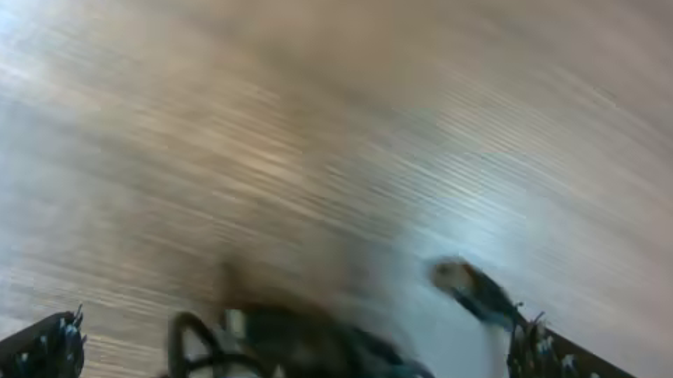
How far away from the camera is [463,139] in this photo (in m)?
0.214

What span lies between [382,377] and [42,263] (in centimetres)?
16.9

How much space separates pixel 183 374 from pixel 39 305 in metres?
0.067

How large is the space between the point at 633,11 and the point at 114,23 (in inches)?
9.17

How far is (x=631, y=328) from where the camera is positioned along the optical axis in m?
0.293

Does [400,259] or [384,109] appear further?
[400,259]

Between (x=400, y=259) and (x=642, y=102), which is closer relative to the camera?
(x=400, y=259)

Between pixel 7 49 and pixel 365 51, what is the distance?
5.15 inches

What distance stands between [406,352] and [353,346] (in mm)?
31

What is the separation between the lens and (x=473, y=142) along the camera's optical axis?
21.6 centimetres

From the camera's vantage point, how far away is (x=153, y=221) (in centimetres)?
17.7

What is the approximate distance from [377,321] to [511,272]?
78mm

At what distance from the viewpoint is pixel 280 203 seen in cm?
19.3

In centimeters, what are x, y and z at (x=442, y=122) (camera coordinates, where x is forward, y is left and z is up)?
(20.8, -4.7, 3.0)

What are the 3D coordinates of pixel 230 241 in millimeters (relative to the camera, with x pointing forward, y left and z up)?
(190, 45, -22)

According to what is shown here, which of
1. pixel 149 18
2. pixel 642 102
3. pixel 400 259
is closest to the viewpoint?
pixel 149 18

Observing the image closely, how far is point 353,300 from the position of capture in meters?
0.219

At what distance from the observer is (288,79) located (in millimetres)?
179

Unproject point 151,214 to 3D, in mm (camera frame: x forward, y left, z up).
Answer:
(176, 74, -10)

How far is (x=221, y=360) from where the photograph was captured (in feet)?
0.672

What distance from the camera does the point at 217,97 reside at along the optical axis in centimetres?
17.2

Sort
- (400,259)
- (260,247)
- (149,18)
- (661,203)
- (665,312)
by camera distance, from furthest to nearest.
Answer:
1. (665,312)
2. (661,203)
3. (400,259)
4. (260,247)
5. (149,18)

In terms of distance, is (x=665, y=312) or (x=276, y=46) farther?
(x=665, y=312)
